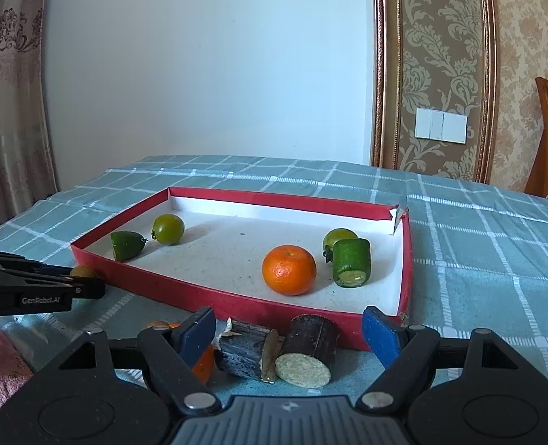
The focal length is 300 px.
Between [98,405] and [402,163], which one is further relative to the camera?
[402,163]

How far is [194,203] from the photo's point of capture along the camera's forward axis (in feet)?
1.333

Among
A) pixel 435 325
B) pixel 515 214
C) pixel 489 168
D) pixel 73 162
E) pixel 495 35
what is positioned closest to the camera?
pixel 435 325

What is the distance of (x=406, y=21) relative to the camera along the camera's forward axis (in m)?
0.650

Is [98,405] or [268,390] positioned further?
[268,390]

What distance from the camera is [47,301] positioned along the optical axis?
155 millimetres

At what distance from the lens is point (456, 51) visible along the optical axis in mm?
661

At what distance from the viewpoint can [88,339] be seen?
2.95 inches

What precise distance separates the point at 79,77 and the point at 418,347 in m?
1.265

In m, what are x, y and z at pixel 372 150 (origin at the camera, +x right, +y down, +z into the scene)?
(0.277, -0.207, 0.809)

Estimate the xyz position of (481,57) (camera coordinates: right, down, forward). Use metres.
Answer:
(0.615, -0.514, 0.652)

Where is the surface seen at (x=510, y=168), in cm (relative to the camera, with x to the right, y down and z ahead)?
(82.7, -20.4, 81.2)

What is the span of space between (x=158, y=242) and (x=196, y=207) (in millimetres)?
92

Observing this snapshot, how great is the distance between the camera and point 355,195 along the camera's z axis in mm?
464

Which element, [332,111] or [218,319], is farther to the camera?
[332,111]

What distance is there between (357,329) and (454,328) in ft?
0.298

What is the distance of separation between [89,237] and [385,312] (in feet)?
0.991

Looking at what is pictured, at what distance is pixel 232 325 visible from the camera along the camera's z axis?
0.554 ft

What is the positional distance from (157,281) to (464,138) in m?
0.905

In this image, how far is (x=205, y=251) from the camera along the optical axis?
1.016ft

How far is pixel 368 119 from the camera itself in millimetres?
813

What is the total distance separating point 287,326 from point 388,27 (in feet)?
2.700

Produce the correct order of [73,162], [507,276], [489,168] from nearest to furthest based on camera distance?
[507,276]
[489,168]
[73,162]
